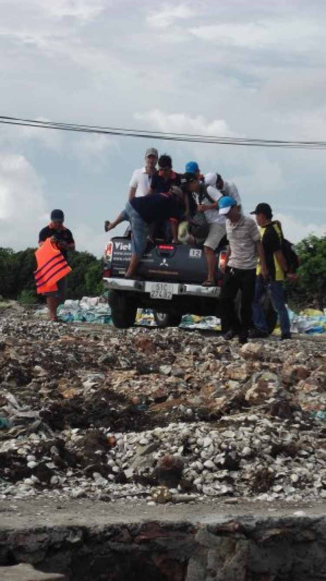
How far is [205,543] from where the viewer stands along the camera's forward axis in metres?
4.69

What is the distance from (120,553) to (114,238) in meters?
10.6

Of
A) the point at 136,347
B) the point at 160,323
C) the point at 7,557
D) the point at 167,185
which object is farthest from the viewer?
the point at 160,323

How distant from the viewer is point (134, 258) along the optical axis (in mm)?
14719

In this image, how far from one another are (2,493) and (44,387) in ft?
9.63

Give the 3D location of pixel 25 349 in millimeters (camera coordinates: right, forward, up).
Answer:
(-1370, 10570, -587)

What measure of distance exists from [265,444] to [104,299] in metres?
19.6

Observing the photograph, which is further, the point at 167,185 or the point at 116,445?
the point at 167,185

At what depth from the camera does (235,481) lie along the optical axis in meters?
5.70

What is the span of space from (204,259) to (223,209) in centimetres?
308

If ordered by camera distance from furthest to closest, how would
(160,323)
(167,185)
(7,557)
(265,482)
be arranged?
(160,323) > (167,185) > (265,482) > (7,557)

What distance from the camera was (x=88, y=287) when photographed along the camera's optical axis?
57031mm

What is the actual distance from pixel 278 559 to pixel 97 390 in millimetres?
3202

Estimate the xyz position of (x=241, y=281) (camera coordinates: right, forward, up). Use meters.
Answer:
(0.91, 12.18, 0.10)

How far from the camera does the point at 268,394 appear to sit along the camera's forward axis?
23.8 ft

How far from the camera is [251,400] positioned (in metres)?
7.18

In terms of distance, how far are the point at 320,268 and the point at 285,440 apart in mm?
34932

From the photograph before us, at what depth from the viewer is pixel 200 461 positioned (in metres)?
5.86

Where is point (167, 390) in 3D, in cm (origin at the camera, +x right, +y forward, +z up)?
(3, 786, -74)

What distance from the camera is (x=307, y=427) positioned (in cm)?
660

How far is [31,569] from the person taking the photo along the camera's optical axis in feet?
13.8

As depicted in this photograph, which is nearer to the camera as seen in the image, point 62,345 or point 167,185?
point 62,345

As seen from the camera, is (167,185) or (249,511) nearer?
(249,511)
